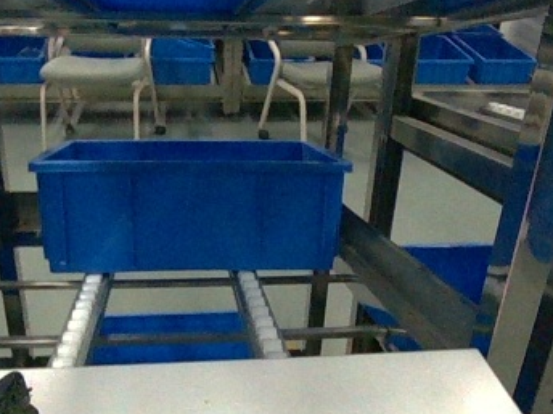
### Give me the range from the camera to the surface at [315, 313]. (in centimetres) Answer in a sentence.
It's roughly 135.4 centimetres from the lens.

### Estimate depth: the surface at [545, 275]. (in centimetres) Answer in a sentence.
It's about 57.1 centimetres away.

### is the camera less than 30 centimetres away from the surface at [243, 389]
No

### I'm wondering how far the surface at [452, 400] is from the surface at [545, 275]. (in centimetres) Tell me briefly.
Roughly 14.2 centimetres.

